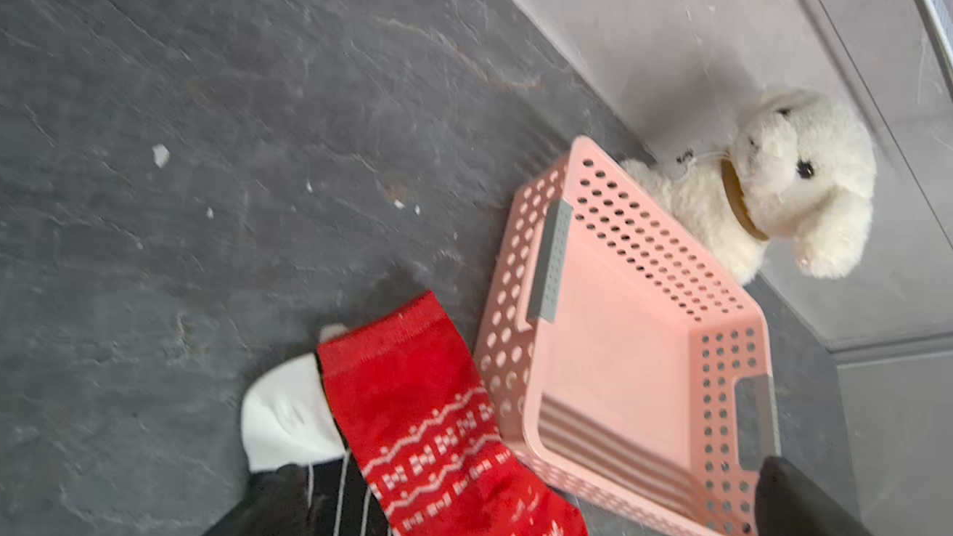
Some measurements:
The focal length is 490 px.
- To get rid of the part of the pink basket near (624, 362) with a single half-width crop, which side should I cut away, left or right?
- Right
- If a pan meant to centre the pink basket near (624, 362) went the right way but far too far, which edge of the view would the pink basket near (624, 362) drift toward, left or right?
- Left
